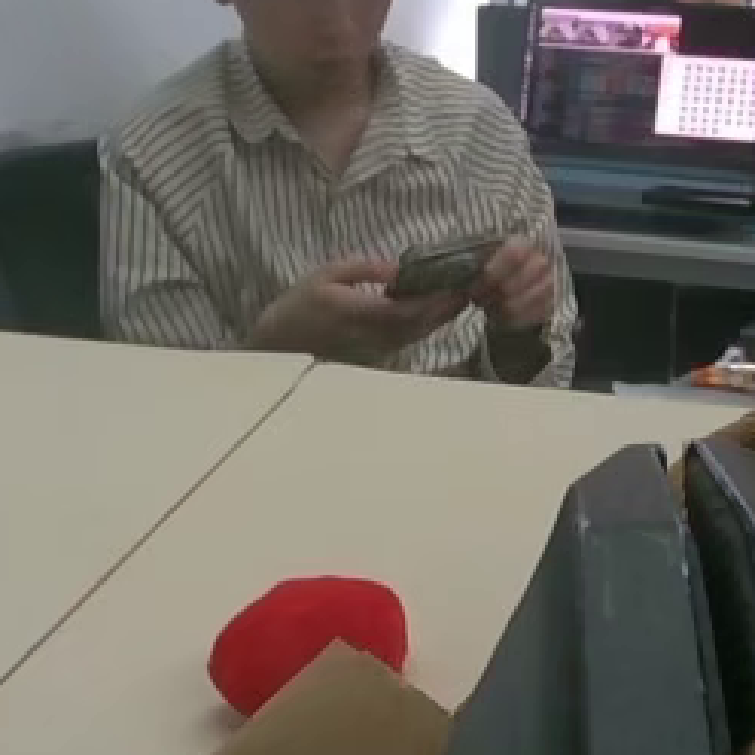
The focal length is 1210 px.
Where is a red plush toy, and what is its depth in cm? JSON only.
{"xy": [263, 646], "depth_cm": 42.1}
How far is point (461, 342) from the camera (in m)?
1.038
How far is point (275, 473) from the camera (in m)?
0.630
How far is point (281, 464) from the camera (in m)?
0.644
